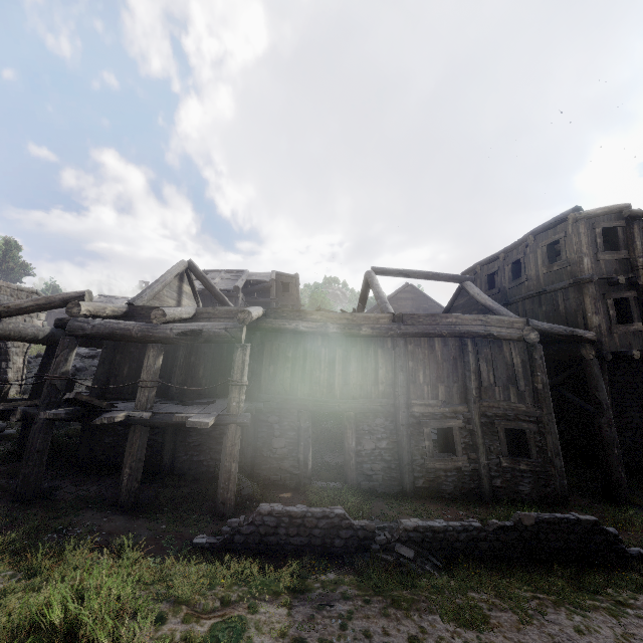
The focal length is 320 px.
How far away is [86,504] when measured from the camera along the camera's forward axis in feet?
25.2

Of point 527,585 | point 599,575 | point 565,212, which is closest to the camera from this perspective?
point 527,585

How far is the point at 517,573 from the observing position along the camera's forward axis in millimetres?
6223

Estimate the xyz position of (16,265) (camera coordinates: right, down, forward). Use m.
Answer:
(-50.92, -9.31, 53.69)

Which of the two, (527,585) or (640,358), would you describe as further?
(640,358)

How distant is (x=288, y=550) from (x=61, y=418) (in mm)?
6262

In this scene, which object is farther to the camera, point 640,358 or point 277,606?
point 640,358

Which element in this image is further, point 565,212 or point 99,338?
point 565,212

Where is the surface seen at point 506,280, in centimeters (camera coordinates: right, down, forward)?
(962, -211, 1669)

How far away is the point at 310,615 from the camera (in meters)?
4.70

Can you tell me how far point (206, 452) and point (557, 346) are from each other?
1325 cm

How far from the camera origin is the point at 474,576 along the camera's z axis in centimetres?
579

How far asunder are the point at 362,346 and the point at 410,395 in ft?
7.35

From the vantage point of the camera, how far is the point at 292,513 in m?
6.52

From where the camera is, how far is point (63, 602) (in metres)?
4.54

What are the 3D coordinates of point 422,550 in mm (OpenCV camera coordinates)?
(2068, 4682, 6586)

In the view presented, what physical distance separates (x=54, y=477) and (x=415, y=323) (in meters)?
11.6

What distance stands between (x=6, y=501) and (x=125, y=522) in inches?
120

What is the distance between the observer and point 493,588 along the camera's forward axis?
5.65 metres

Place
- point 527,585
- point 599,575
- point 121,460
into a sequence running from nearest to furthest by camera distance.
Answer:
point 527,585 < point 599,575 < point 121,460

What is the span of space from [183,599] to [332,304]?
181 ft

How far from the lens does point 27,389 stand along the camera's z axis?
57.5ft

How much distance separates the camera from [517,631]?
4.71 metres
